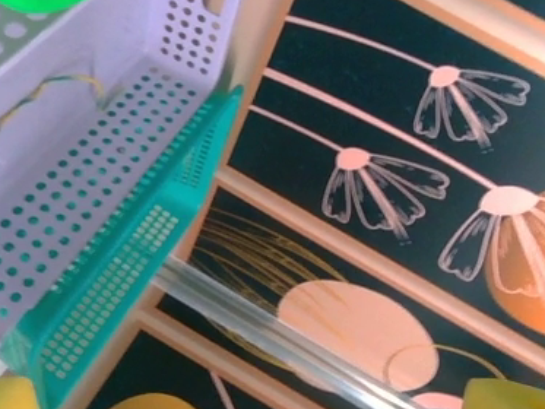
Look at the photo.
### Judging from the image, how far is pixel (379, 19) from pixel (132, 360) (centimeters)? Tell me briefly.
Just about 60.4 cm.

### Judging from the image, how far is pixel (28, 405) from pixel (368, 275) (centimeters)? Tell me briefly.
Just about 72.3 cm.

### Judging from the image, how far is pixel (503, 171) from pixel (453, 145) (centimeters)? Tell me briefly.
Just about 5.7 cm.

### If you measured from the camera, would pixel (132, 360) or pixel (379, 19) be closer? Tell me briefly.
It looks like pixel (379, 19) is nearer.

